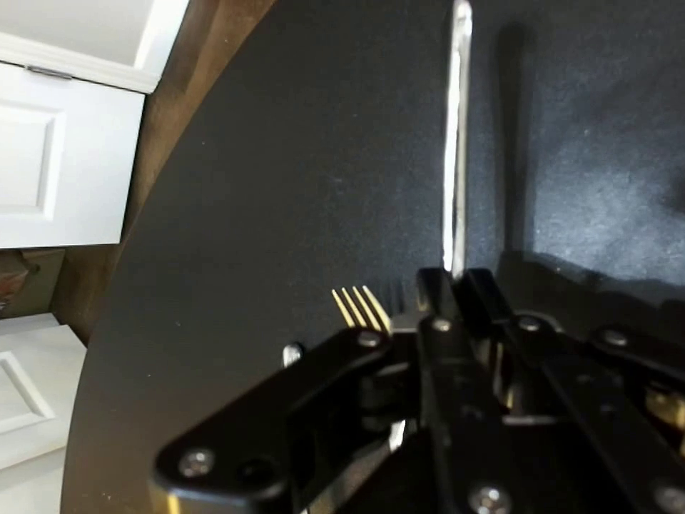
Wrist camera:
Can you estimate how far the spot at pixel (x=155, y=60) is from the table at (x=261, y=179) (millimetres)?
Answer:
1413 millimetres.
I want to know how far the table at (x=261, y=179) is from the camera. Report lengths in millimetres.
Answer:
284 millimetres.
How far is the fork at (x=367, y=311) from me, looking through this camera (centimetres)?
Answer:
24.5 centimetres.
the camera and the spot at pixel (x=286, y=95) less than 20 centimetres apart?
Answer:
No.
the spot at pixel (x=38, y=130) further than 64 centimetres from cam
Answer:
Yes.
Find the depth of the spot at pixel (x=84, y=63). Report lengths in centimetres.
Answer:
139.4 centimetres.
